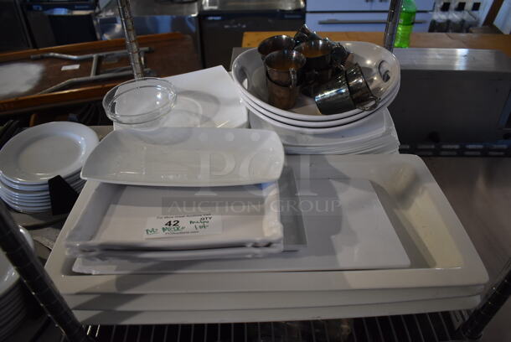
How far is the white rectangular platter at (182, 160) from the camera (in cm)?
65.5
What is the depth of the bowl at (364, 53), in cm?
78.4
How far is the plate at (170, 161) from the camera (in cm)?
65.5
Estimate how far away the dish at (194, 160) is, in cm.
65.5
